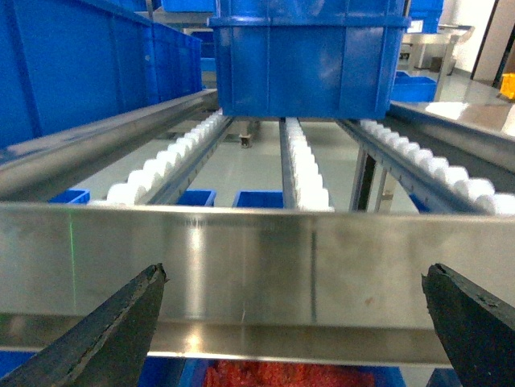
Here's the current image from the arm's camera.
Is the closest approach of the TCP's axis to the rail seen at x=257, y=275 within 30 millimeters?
nope

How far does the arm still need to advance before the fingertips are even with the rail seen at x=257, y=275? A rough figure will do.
6 centimeters

